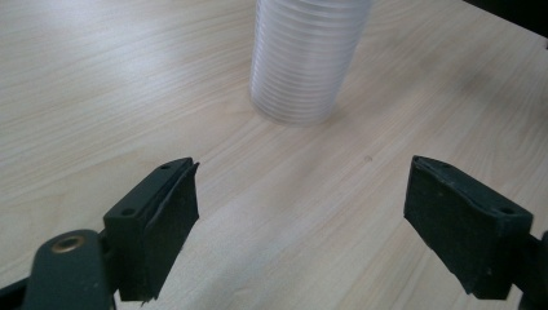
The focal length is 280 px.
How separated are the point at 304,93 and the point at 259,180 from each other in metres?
0.067

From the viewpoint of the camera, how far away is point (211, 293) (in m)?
0.140

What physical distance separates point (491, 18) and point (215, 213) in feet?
1.612

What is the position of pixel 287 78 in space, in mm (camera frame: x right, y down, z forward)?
(9, -51, 186)

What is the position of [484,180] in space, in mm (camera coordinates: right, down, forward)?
(161, 19, 213)

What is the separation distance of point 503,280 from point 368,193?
0.125 metres

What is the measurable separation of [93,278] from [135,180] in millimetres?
130

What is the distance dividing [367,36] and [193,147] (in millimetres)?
247

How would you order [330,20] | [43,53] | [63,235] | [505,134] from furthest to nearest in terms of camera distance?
[505,134] > [43,53] > [330,20] > [63,235]

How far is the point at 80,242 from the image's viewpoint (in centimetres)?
6.2

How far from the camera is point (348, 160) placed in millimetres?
206

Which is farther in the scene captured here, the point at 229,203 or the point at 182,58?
the point at 182,58

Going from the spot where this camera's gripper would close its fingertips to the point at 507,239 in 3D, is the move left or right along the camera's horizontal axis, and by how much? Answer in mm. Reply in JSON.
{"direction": "right", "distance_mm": 43}

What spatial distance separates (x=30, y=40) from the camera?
235 millimetres

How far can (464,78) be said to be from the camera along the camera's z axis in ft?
0.980

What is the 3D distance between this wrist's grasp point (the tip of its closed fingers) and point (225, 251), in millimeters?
71

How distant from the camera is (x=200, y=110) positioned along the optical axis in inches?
8.45

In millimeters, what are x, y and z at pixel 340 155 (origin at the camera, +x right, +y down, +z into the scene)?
(49, 0, 207)

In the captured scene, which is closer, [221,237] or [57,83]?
[221,237]

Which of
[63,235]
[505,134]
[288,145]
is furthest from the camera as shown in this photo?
[505,134]

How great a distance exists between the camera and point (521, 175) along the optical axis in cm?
22.2

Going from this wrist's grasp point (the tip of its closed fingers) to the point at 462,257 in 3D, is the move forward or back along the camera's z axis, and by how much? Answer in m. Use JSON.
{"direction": "back", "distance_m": 0.041}

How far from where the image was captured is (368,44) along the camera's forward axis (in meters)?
0.312

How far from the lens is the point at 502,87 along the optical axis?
0.298 metres

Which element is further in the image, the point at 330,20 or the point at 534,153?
the point at 534,153

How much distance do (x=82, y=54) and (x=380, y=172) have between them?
10.22 inches

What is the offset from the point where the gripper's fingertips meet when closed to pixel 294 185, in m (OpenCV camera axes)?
(0.004, 0.012, 0.073)
